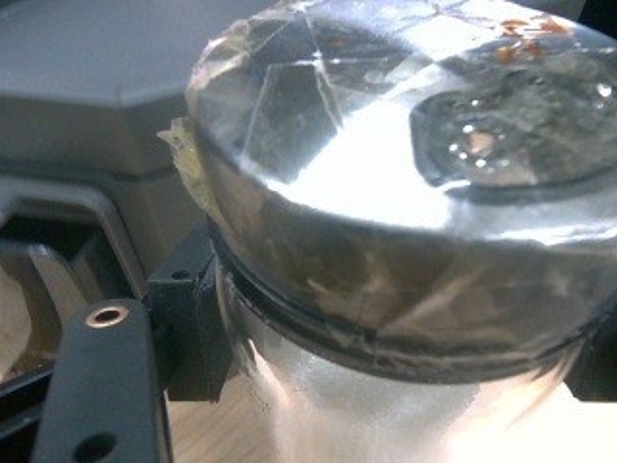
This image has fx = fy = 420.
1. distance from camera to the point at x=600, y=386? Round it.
About 0.08 metres from the camera.
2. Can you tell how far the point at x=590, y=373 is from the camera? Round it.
Estimated at 0.08 metres.
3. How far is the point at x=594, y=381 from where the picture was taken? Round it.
It's 0.08 metres away.
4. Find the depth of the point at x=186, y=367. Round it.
The point at x=186, y=367 sits about 0.08 metres away.
